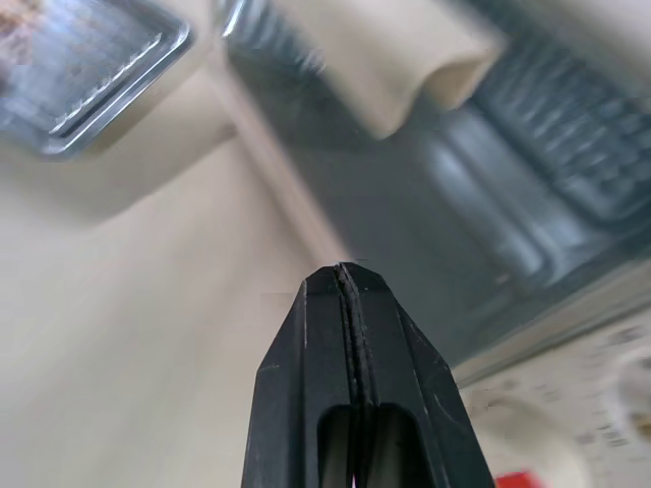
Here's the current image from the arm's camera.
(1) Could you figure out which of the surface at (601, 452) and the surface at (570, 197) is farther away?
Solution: The surface at (570, 197).
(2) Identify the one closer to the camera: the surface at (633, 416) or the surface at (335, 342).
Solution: The surface at (335, 342).
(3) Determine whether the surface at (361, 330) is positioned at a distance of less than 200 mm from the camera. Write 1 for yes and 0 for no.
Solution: 1
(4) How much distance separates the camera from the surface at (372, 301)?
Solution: 74 mm.
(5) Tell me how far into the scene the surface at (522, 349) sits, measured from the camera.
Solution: 146 mm.
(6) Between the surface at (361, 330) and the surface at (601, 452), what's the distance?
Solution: 115 mm.
